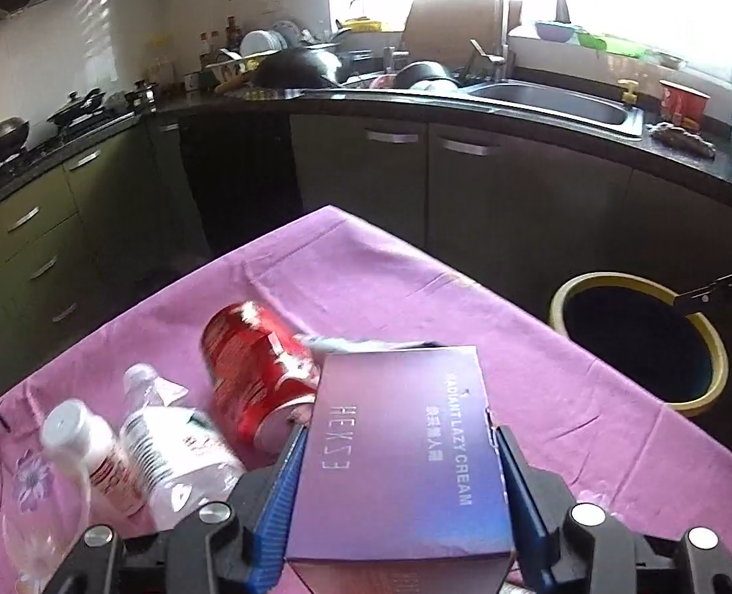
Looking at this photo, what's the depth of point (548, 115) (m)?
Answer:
0.654
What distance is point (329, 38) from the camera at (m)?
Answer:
1.322
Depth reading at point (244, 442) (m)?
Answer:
0.233
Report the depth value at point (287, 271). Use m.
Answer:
0.419
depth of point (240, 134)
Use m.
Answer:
1.119
